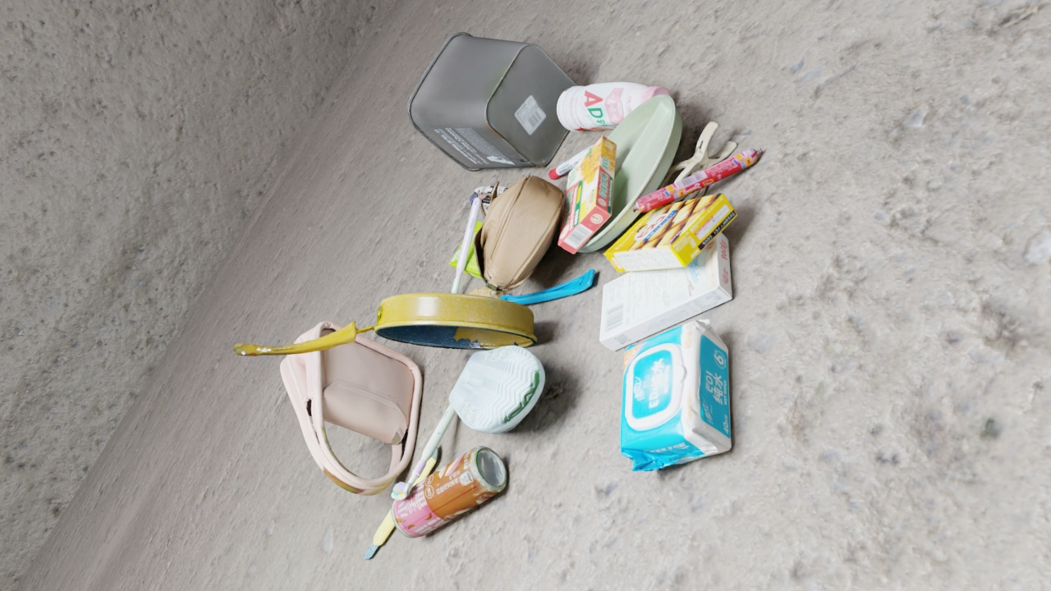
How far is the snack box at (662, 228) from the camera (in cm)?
81.6
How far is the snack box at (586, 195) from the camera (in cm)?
94.4
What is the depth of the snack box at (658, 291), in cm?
81.4
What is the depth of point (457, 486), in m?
0.852
